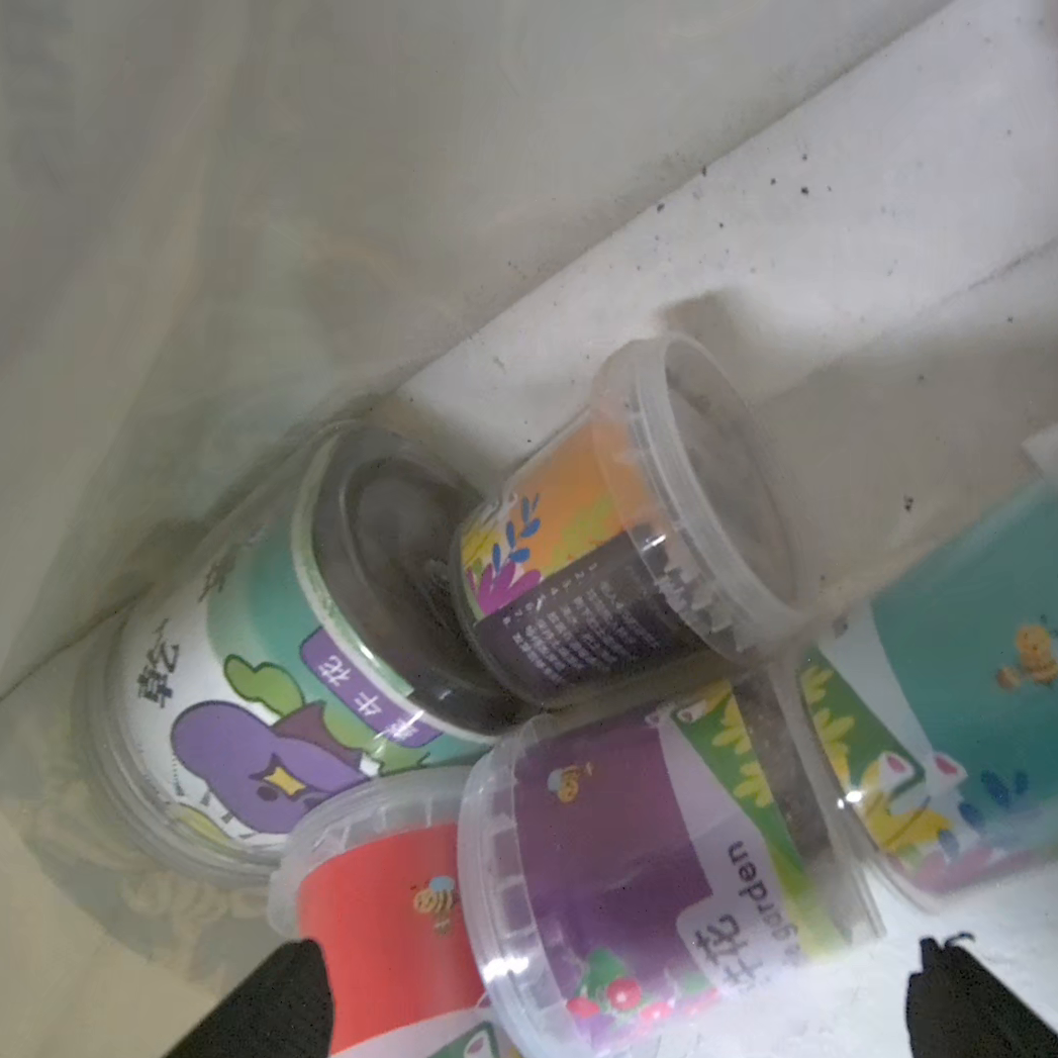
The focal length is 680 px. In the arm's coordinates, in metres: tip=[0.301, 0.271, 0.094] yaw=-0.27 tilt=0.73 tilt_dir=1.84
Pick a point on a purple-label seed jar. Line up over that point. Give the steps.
Purple-label seed jar: at (630, 871)
Where the gripper would land: (664, 942)
Offset right in the picture: about -0.005 m
Offset up in the picture: about 0.010 m
Picture right, in the arm's axes = (cos(yaw), sin(yaw)) = (cos(-0.27), sin(-0.27)) = (0.964, -0.267)
Picture up, in the arm's axes = (-sin(yaw), cos(yaw)) = (0.267, 0.964)
Move = offset right * picture right + offset up * picture up = -0.005 * (0.964, -0.267) + 0.010 * (0.267, 0.964) = (-0.002, 0.011) m
Goal = tip + move = (0.301, 0.271) + (-0.002, 0.011) = (0.299, 0.282) m
Length of the move = sqrt((-0.002)^2 + 0.011^2) = 0.011 m
Lined up before moving (within 0.02 m)? 0.011 < 0.02, so yes
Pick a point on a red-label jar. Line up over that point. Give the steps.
Red-label jar: at (388, 924)
Where the gripper would land: (664, 942)
Offset right in the picture: about -0.052 m
Offset up in the picture: about -0.002 m
Picture right, in the arm's axes = (cos(yaw), sin(yaw)) = (cos(-0.27), sin(-0.27)) = (0.964, -0.267)
Picture up, in the arm's axes = (-sin(yaw), cos(yaw)) = (0.267, 0.964)
Move = offset right * picture right + offset up * picture up = -0.052 * (0.964, -0.267) + (-0.002) * (0.267, 0.964) = (-0.051, 0.012) m
Goal = tip + move = (0.301, 0.271) + (-0.051, 0.012) = (0.250, 0.283) m
Length of the move = sqrt((-0.051)^2 + 0.012^2) = 0.052 m
Lined up before moving (within 0.02 m)? 0.052 >= 0.02, so no
